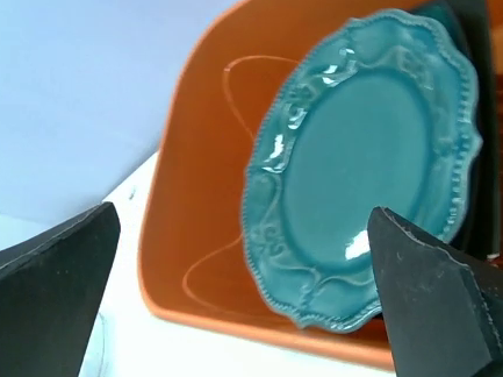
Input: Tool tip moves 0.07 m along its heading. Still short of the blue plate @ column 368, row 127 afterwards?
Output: Yes
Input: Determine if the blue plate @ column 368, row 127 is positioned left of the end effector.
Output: No
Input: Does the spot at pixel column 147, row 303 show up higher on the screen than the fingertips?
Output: No
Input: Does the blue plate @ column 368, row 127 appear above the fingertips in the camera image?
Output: Yes
